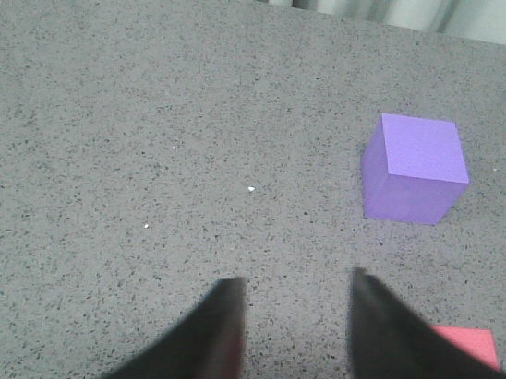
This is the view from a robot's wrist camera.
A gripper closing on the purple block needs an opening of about 8.7 centimeters.
